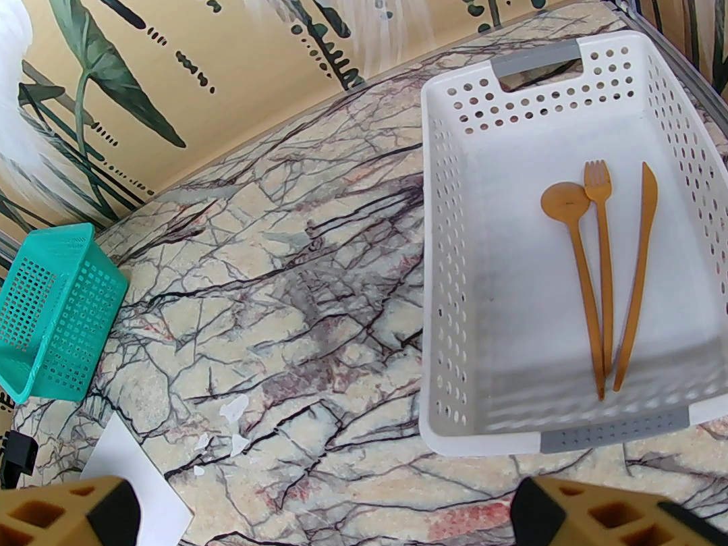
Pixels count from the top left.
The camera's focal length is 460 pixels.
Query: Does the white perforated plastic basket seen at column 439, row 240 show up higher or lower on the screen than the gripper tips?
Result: In the image, the white perforated plastic basket seen at column 439, row 240 appears higher than the gripper tips.
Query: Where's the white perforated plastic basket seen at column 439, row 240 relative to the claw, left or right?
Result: My answer: right.
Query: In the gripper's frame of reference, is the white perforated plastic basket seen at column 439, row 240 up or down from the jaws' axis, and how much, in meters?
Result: For the arm to point straight at the white perforated plastic basket seen at column 439, row 240, its up/down shift in the gripper frame is 0.041 m down.
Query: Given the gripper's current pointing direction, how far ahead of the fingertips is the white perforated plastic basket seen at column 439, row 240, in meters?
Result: The white perforated plastic basket seen at column 439, row 240 is 0.203 m ahead.
